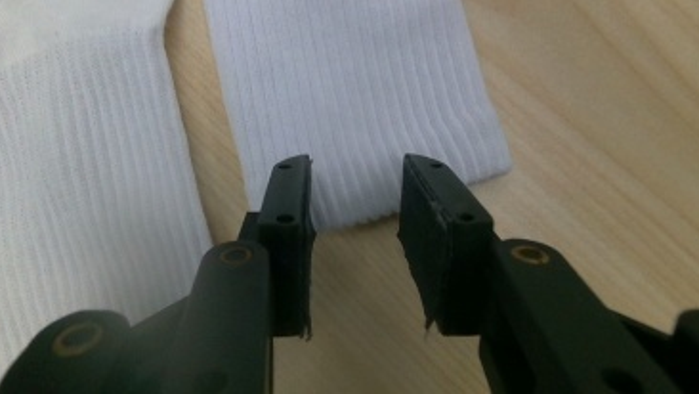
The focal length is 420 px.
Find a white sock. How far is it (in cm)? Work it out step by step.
Pixel: (352, 85)
Edges: (223, 90), (466, 29)
Size in the image = sqrt((466 - 223)^2 + (90 - 29)^2) = 251 px
Physical size ≈ 7.3 cm
Distance = focal length * physical size / size in the image = 420 * 7.3 / 251 = 12.2 cm
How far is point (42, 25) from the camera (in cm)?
12.4
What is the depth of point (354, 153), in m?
0.12
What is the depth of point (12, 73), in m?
0.12
